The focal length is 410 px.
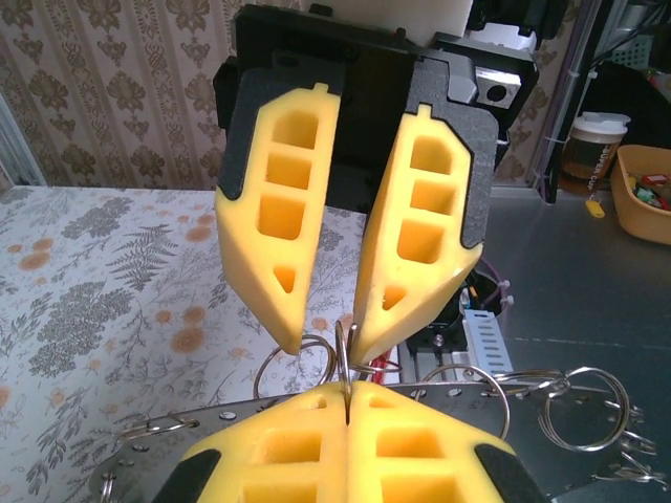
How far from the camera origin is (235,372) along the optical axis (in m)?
0.46

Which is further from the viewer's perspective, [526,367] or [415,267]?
[526,367]

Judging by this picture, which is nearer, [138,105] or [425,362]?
[425,362]

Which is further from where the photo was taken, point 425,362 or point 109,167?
point 109,167

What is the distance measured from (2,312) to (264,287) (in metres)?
0.61

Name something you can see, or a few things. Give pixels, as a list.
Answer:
- keyring (342, 362)

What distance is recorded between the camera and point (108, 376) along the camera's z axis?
0.46 meters

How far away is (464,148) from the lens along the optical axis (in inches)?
4.30

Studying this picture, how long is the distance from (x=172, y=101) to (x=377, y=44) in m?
0.71

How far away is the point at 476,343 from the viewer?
500mm

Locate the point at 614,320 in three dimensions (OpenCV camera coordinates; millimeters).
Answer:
(360, 89, 527)

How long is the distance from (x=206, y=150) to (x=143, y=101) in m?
0.13

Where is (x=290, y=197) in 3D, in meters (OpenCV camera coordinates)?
(-0.012, -0.013, 0.099)

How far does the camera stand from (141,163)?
2.663 feet

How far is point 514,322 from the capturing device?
20.78 inches

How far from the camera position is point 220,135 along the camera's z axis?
30.09 inches

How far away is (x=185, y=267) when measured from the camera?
0.60 metres

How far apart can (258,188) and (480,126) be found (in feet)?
0.20
